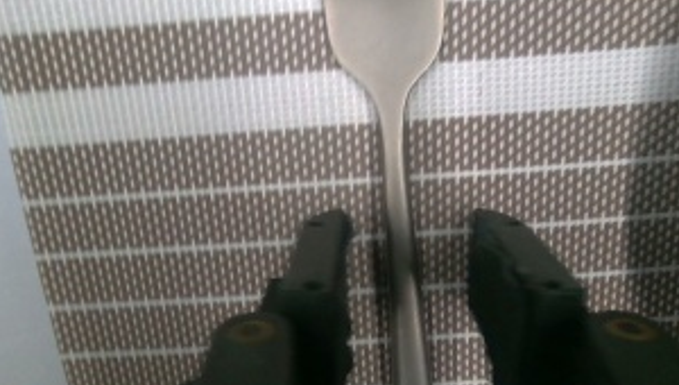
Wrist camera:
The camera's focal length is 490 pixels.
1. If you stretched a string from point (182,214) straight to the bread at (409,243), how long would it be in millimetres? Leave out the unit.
Not in frame
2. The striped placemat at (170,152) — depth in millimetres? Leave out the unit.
109
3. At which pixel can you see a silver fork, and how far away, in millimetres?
(388,16), 99 millimeters
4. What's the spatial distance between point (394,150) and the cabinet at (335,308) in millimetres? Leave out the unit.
Not in frame
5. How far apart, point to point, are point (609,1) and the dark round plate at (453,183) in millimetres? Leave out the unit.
No dark round plate visible
